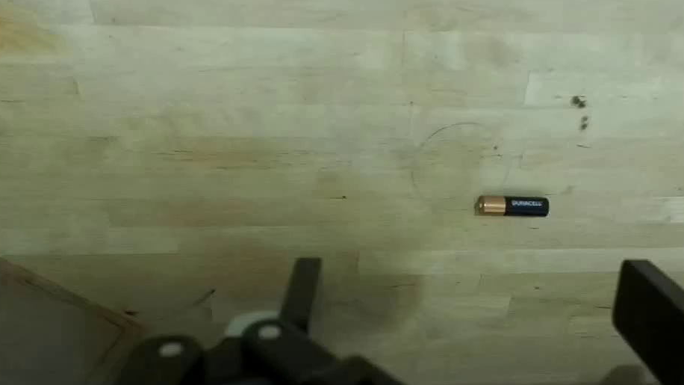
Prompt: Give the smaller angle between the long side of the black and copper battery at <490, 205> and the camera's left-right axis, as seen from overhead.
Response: 4 deg

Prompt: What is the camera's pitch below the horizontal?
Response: 60 deg

